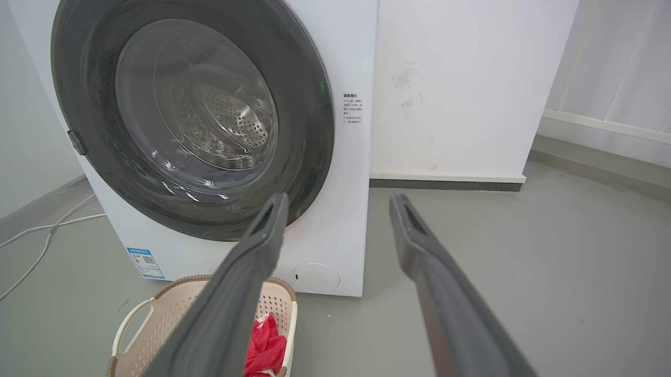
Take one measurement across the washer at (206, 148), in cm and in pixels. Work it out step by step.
Real span ≈ 54.1 cm
Opposite edges: (74, 148), (369, 148)
Apparent span = 369 - 74 = 295 px
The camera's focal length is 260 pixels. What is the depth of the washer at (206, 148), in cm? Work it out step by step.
Distance = focal length · real span / apparent span = 260 · 54.1 / 295 = 47.7 cm
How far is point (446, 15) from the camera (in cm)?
81.5
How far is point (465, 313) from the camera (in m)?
0.063
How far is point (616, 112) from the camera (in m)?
1.194
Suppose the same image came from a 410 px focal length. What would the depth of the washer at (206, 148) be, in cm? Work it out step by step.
Distance = focal length · real span / apparent span = 410 · 54.1 / 295 = 75.2 cm
